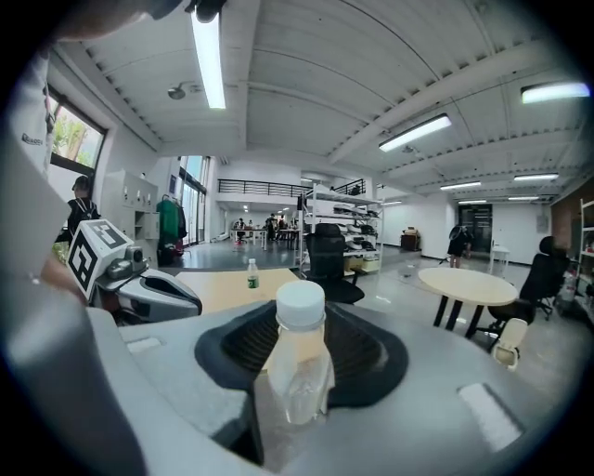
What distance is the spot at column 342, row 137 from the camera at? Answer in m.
I'd estimate 2.175 m.
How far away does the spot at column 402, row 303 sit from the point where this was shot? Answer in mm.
1797 mm.
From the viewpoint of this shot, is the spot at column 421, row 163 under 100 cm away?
Nope
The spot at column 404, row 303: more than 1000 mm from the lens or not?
Yep
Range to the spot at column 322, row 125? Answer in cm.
About 192.0 cm from the camera.
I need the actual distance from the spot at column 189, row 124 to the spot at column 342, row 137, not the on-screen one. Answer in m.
2.651 m or so.
